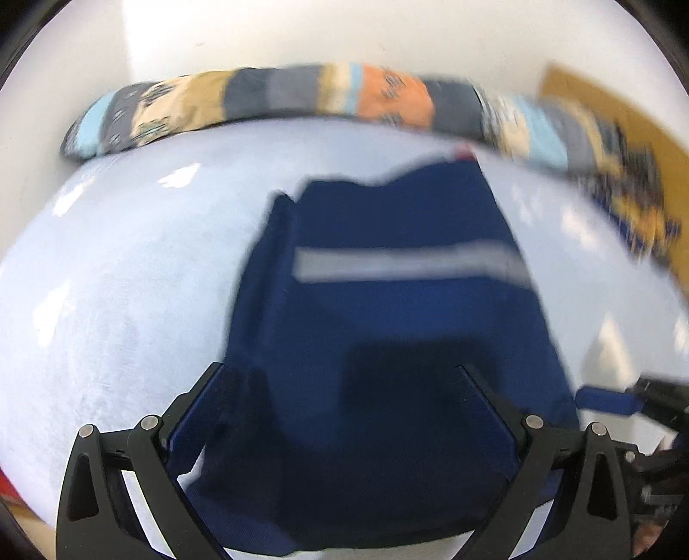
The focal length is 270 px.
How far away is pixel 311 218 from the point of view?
0.694 feet

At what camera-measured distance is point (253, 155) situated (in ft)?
1.278

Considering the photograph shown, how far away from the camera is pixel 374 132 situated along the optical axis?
482 millimetres

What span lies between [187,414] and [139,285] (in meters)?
0.217

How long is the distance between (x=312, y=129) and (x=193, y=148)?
0.821 ft

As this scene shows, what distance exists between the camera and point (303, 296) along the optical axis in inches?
6.64

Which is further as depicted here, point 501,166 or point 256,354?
point 501,166

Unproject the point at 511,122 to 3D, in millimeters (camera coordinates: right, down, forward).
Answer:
(422, -419, 464)

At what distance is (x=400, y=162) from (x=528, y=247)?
0.242m

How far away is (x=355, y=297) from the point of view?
16.9 centimetres

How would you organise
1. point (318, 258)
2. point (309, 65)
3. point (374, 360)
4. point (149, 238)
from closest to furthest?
point (374, 360) → point (318, 258) → point (149, 238) → point (309, 65)

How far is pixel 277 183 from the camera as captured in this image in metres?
0.330

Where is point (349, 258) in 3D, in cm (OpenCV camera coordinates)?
(0.4, -2.2, 18.6)

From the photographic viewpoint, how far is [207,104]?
1.462 ft

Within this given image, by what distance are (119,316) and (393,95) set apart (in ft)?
2.057

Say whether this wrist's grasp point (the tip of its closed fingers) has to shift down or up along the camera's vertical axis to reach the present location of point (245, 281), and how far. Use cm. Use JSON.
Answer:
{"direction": "up", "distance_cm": 4.1}

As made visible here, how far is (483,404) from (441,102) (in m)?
0.626

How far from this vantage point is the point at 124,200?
1.030 ft

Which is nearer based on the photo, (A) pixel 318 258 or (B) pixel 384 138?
(A) pixel 318 258

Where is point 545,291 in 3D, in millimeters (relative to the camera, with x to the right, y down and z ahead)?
(236, 3, 243)

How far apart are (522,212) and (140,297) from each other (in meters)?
0.534

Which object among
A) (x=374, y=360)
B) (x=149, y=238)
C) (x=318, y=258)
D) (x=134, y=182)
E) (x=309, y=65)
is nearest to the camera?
(x=374, y=360)

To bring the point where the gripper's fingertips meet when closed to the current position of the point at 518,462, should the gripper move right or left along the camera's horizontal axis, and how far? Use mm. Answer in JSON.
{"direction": "right", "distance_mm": 51}

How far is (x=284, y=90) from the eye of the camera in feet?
1.469

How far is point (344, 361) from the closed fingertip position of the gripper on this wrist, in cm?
1.5

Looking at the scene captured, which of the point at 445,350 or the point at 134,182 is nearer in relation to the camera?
the point at 445,350

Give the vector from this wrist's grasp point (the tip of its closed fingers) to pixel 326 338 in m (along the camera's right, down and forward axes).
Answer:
(-0.010, -0.006, 0.022)
